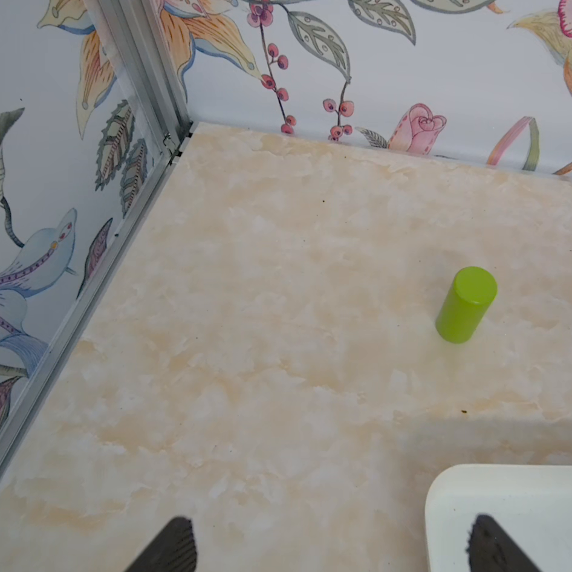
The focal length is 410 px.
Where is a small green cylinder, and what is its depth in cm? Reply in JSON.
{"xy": [470, 297], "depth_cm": 27.2}
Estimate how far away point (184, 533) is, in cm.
8.9
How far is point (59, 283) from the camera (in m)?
0.371
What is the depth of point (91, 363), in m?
0.309
